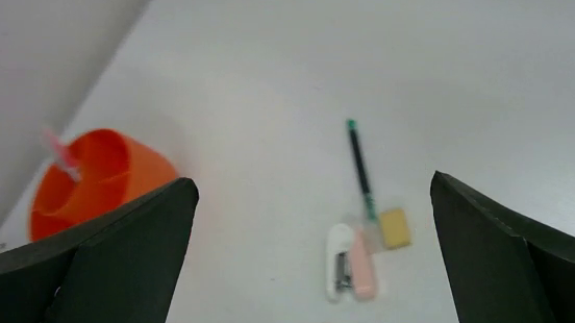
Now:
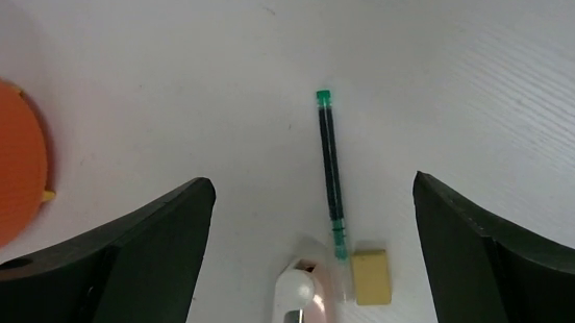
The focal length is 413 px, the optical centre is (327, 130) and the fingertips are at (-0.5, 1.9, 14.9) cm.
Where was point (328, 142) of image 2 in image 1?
[356, 149]
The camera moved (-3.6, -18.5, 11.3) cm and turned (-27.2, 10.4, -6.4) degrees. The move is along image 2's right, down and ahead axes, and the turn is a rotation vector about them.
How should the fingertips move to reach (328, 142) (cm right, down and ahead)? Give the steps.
Same point in image 1: (356, 149)
Lens distortion: small
With the camera's turn undone = (356, 149) rotated by (27.2, -10.4, 6.4) degrees = (288, -60)
Shift in y = -60 - 142 = -202 px
Pixels from centre = -60 - 130 = -190 px
Depth = (focal length * move down - pixels from centre * move ahead) / shift = (413 * (-18.5) - (-190) * 11.3) / (-202) = (-7640.5 - (-2147)) / (-202) = -5493.5 / (-202) = 27.2 cm
Right of the camera = (x - centre x) * depth / focal length = (328 - 327) * 27.2 / 413 = 0.1 cm
Down from the camera = (y - centre y) * depth / focal length = (142 - 130) * 27.2 / 413 = 0.8 cm
From the fingertips = (right, down, depth) - fingertips = (0.1, 0.8, 27.2) - (-0.5, 1.9, 14.9) = (0.6, -1.1, 12.3) cm
Between the fingers? no
